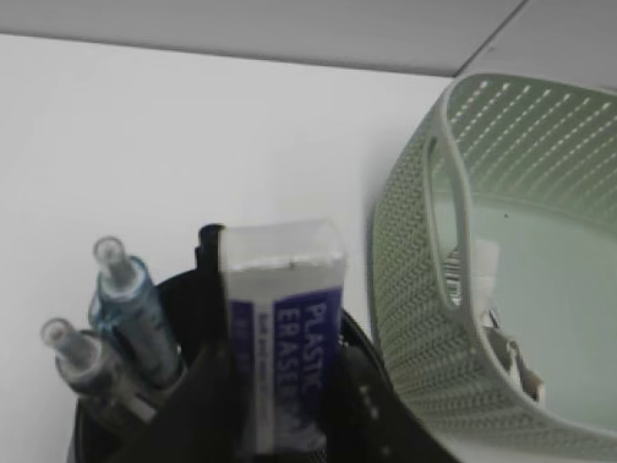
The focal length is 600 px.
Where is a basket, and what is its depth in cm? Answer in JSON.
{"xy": [541, 168], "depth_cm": 31.9}
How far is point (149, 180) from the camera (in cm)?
28.1
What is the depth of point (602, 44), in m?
0.381
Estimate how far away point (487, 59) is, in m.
0.379
